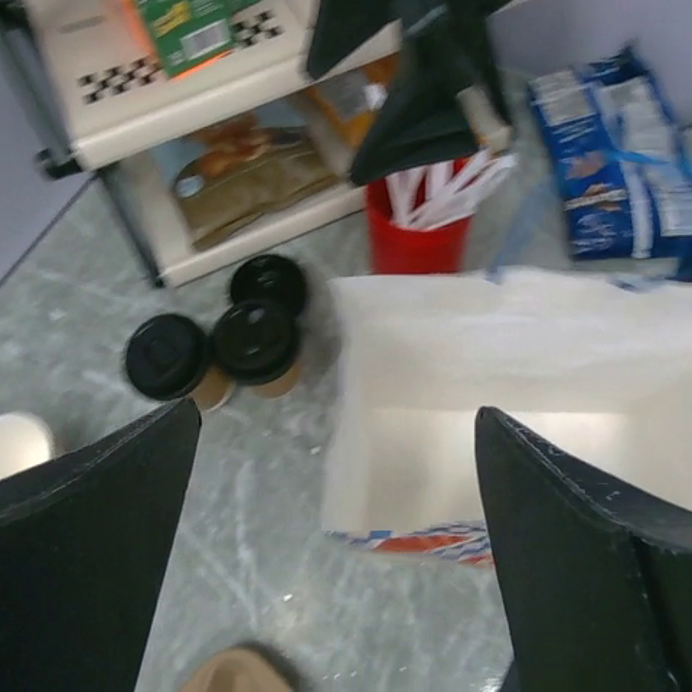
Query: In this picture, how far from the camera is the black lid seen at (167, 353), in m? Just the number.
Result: 0.525
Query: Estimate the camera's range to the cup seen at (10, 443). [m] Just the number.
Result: 0.505
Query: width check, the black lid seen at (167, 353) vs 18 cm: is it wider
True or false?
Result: false
